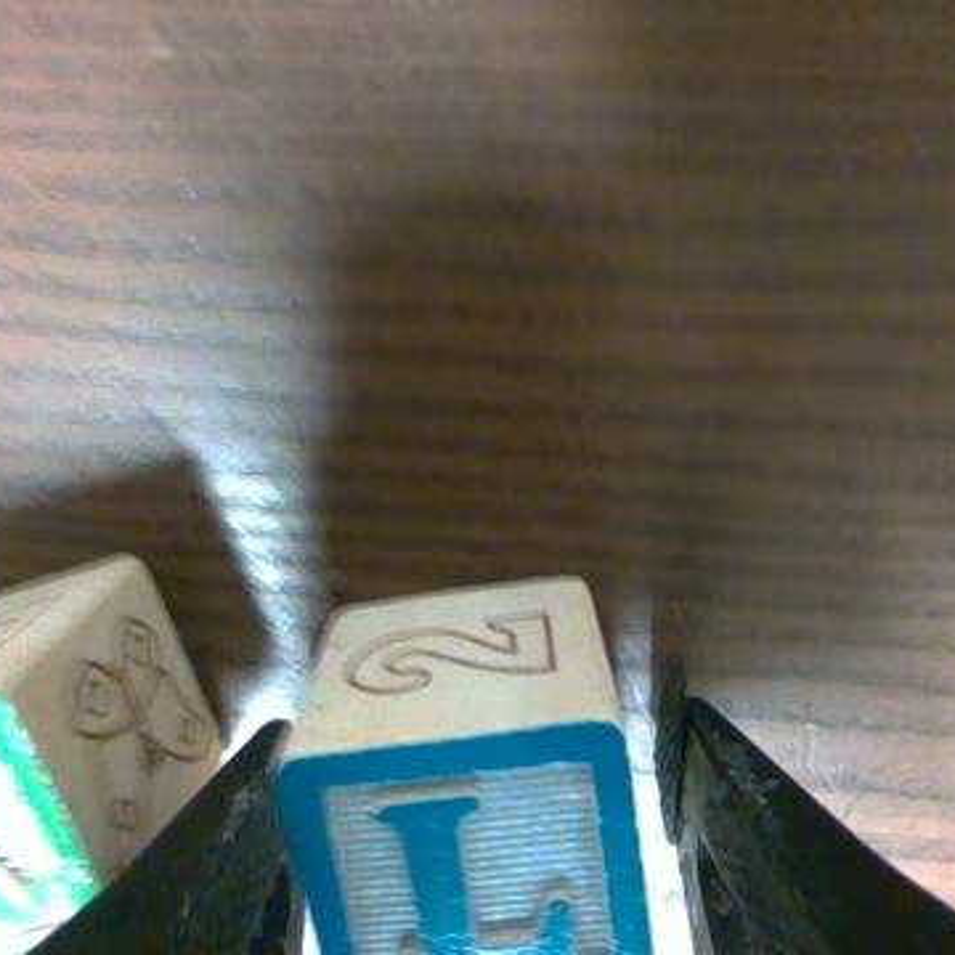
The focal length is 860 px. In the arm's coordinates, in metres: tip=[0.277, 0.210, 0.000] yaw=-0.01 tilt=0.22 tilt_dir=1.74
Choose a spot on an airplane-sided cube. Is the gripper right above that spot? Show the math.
Airplane-sided cube: at (454, 783)
Spot straight below the gripper: (464, 789)
Error right in the picture ≈ 0.000 m
Error up in the picture ≈ 0.012 m
Picture right, in the arm's axes = (cos(yaw), sin(yaw)) = (cos(-0.01), sin(-0.01)) = (1.000, -0.010)
Picture up, in the arm's axes = (-sin(yaw), cos(yaw)) = (0.010, 1.000)
Move = error right × picture right + error up × picture up = 0.000 × (1.000, -0.010) + 0.012 × (0.010, 1.000) = (0.000, 0.012) m
New position = tip + move = (0.277, 0.210) + (0.000, 0.012) = (0.277, 0.222) m
Length of the move = √(0.000² + 0.012²) = 0.012 m
Lined up (within 0.02 m)? 0.012 < 0.02, so yes
